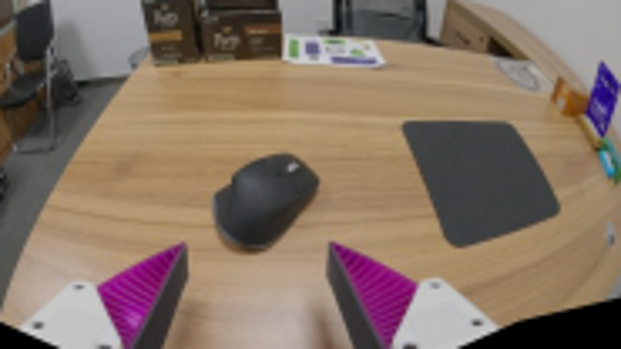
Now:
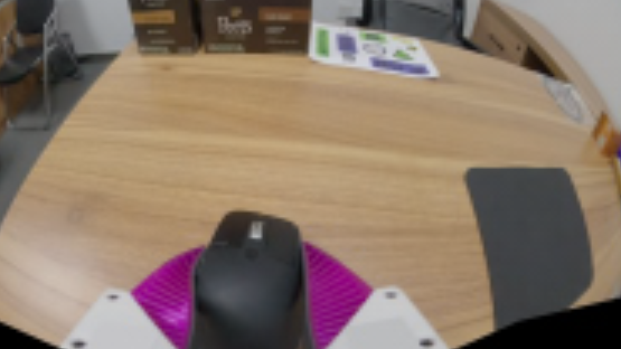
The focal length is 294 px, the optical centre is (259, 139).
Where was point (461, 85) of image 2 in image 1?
[406, 69]
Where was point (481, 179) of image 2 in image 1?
[416, 128]
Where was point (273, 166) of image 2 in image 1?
[260, 126]
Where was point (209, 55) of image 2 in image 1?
[208, 63]
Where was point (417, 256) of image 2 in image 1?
[363, 173]
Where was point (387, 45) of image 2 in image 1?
[345, 46]
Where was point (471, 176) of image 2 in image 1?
[407, 126]
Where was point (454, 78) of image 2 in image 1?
[400, 65]
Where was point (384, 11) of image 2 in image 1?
[351, 21]
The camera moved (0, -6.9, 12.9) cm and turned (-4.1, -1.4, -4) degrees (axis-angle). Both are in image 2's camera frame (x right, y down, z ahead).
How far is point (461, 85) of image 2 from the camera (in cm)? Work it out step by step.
Same point in image 1: (406, 69)
Lens distortion: too large to triangulate
Estimated depth ≈ 36.7 cm
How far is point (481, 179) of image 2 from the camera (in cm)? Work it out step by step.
Same point in image 1: (416, 128)
Lens distortion: too large to triangulate
Estimated depth ≈ 24.1 cm
